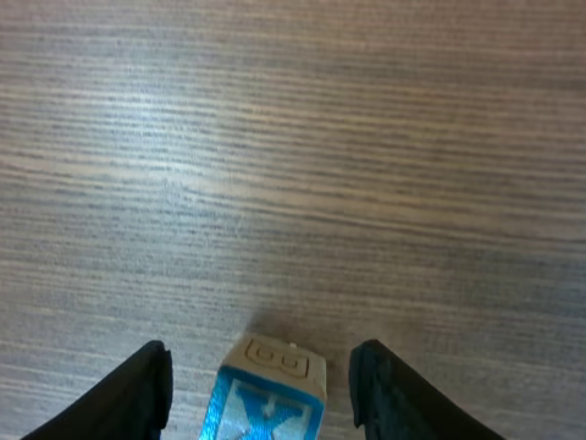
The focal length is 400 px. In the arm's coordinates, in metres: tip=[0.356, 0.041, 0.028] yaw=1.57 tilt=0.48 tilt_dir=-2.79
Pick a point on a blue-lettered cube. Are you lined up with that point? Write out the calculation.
Blue-lettered cube: at (267, 401)
Where the gripper would land: (284, 321)
Offset right in the picture: about 0.000 m
Offset up in the picture: about -0.012 m
Picture right, in the arm's axes = (cos(yaw), sin(yaw)) = (cos(1.57), sin(1.57)) = (0.001, 1.000)
Picture up, in the arm's axes = (-sin(yaw), cos(yaw)) = (-1.000, 0.001)
Move = offset right * picture right + offset up * picture up = 0.000 * (0.001, 1.000) + (-0.012) * (-1.000, 0.001) = (0.012, 0.000) m
Goal = tip + move = (0.356, 0.041) + (0.012, 0.000) = (0.368, 0.041) m
Length of the move = sqrt(0.012^2 + 0.000^2) = 0.012 m
Lined up (within 0.02 m)? 0.012 < 0.02, so yes
